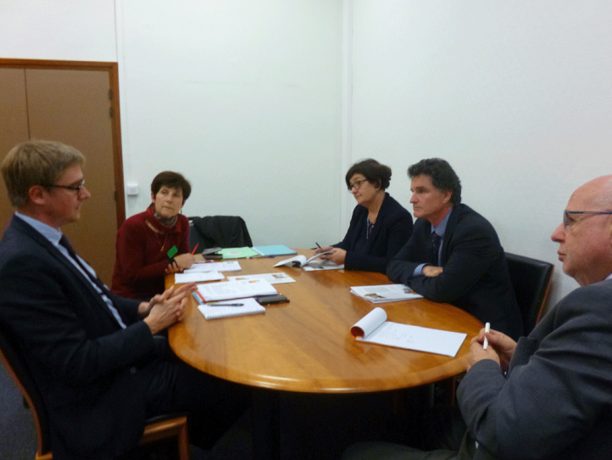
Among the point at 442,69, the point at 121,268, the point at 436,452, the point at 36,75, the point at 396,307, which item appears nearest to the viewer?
the point at 436,452

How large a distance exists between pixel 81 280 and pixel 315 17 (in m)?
3.93

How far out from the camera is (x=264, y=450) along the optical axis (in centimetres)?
134

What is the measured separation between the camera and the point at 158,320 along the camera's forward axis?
1461mm

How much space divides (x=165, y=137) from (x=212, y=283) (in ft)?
8.01

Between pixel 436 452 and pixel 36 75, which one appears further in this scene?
pixel 36 75

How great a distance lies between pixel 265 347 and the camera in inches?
50.4

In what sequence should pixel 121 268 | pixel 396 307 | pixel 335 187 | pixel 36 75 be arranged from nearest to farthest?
pixel 396 307 → pixel 121 268 → pixel 36 75 → pixel 335 187

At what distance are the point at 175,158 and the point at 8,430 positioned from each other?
2.59m

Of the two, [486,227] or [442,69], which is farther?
[442,69]

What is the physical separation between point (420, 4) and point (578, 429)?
3178 millimetres

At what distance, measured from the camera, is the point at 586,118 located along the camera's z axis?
6.07 ft

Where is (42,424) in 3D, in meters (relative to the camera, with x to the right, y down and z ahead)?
(-0.73, 0.54, 1.19)

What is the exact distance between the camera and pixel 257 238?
441cm

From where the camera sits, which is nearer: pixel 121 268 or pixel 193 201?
pixel 121 268

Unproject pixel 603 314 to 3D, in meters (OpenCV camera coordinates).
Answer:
(0.51, 0.14, 0.71)

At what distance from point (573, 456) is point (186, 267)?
2.02 metres

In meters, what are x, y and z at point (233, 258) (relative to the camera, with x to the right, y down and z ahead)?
(-0.48, 0.19, 2.78)

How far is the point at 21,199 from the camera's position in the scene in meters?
1.31

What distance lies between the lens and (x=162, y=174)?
2488mm

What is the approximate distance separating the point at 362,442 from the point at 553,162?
1.62m

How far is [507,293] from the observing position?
184cm

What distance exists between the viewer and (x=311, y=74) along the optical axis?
4396mm
